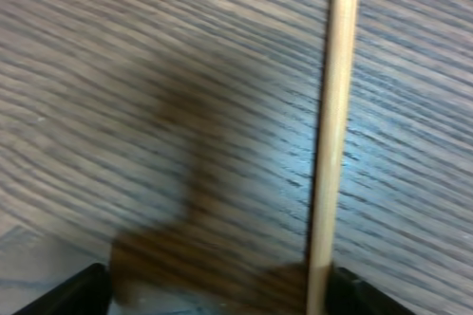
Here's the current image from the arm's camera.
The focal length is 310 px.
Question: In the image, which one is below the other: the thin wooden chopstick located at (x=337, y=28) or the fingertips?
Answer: the fingertips

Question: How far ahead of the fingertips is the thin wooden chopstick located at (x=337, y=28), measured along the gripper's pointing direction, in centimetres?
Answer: about 3.4 cm

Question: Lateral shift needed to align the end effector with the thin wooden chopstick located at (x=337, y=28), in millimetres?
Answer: 37 mm right

